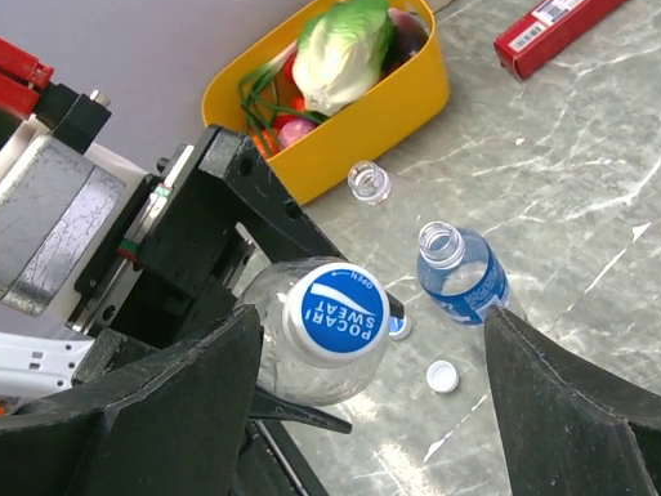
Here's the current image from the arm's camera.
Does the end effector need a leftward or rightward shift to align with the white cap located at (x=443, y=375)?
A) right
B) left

A

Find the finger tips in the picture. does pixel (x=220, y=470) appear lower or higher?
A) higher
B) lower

B

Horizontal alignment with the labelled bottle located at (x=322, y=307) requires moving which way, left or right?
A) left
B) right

A

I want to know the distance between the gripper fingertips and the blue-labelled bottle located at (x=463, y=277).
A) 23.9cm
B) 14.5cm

A

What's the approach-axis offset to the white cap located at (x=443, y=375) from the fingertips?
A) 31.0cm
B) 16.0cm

B

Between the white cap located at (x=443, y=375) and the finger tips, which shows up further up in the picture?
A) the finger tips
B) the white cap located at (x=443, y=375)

A

